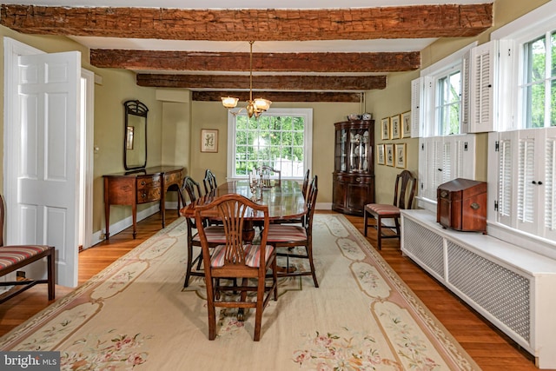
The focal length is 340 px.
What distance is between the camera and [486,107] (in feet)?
9.39

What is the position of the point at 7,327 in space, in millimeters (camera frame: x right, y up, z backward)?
(-1822, -953, -2311)

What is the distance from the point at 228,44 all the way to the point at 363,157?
345cm

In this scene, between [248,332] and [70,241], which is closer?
[248,332]

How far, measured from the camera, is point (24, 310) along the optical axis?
2.56 m

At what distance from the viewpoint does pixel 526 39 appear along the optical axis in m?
2.59

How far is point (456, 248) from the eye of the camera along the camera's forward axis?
2.79 m

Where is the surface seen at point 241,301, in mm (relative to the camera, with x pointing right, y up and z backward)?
(-268, -837, -2486)

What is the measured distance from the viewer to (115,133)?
195 inches

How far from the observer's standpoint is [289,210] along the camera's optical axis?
2850 mm

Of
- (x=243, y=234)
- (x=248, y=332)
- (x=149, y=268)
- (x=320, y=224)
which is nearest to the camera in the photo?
(x=248, y=332)

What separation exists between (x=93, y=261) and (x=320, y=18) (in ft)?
11.1

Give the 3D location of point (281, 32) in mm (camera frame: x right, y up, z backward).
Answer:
(26, 1328, -2980)

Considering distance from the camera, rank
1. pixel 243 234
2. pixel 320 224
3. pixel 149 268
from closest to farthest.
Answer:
pixel 243 234
pixel 149 268
pixel 320 224

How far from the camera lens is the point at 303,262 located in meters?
3.75

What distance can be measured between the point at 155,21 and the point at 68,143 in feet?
4.19

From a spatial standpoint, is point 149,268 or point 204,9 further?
point 149,268

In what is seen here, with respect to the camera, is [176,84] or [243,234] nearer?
[243,234]

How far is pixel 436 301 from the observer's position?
280cm

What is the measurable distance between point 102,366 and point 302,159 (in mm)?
5988

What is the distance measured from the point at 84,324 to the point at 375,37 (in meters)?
3.26

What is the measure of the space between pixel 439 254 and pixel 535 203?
926mm

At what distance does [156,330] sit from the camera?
7.48 feet
